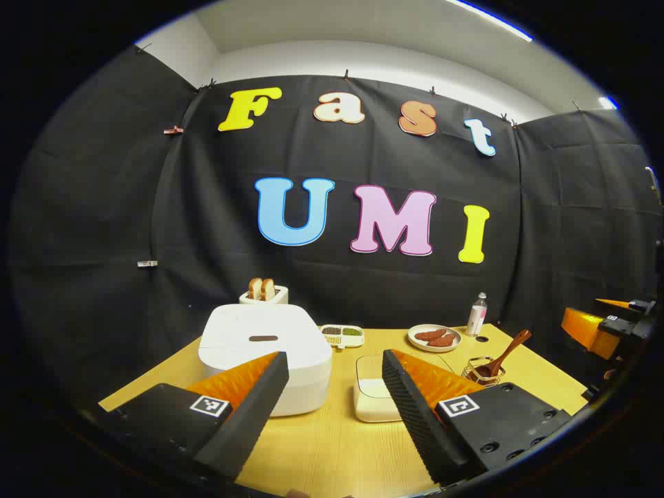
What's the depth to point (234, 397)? 3 in.
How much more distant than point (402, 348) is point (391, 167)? 9 in.
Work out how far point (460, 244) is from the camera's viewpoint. 33 in.
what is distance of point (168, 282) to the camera 31 in.
